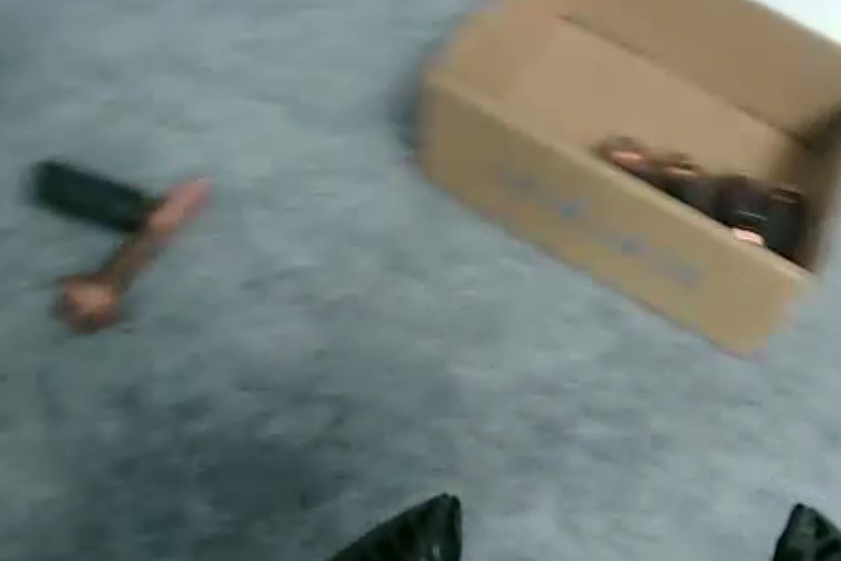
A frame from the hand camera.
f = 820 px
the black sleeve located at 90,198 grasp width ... 1.7 centimetres
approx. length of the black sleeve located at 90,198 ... 3.9 centimetres
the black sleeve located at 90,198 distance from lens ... 27.3 centimetres
